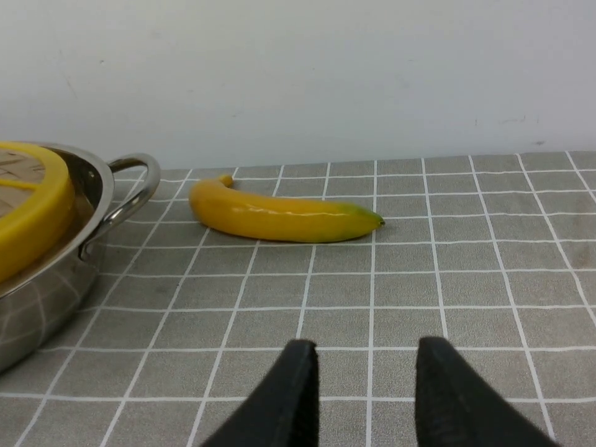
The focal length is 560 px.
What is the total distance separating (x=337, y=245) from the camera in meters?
0.455

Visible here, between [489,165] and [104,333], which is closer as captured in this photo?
[104,333]

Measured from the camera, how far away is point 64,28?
549mm

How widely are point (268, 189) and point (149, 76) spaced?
159 mm

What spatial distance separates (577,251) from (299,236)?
0.215 metres

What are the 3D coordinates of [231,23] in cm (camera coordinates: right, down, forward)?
(-6.0, -18.2, 52.7)

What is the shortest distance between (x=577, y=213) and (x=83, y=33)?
474mm

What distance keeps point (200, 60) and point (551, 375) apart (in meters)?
0.416

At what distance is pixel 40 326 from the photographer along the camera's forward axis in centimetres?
34.5

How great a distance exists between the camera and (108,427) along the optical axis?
0.316 m

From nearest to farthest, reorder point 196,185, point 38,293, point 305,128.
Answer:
point 38,293
point 196,185
point 305,128

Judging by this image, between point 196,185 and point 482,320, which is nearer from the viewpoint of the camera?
point 482,320

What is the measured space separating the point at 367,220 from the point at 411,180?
10.8 centimetres

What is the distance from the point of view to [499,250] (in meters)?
0.424

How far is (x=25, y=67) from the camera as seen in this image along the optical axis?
57.8cm

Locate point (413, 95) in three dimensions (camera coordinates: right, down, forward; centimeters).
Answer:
(11.2, -12.5, 54.5)

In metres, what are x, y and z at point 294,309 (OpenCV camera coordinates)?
(-0.002, 0.059, 0.388)

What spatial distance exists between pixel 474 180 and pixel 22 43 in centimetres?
44.8

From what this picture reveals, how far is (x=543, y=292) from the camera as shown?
1.226 feet

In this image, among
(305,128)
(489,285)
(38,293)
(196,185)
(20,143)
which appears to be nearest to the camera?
(38,293)

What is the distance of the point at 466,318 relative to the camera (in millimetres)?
360

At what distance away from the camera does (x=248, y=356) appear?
35.3 centimetres
